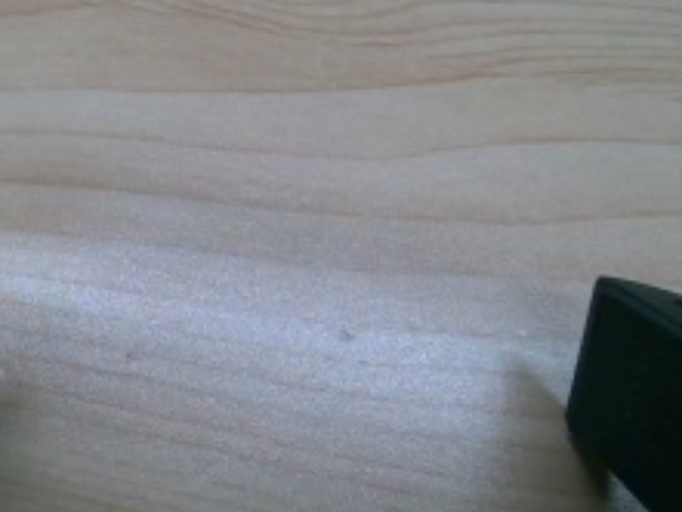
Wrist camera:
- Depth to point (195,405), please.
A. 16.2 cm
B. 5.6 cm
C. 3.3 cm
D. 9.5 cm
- D.
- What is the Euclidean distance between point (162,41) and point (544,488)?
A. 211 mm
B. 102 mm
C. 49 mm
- B.
